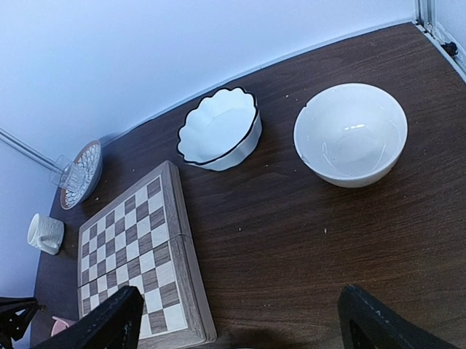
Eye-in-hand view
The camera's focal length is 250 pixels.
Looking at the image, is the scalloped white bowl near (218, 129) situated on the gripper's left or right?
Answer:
Left
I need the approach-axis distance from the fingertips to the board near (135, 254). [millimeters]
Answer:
199 millimeters
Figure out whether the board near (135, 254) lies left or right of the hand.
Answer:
Left
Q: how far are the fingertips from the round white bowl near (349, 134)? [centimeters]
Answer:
23.3 centimeters
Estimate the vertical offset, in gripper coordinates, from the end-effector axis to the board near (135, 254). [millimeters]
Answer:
164 millimeters down
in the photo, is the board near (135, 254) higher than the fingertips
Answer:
Yes
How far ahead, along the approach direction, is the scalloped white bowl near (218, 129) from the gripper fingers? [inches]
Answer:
12.9 inches
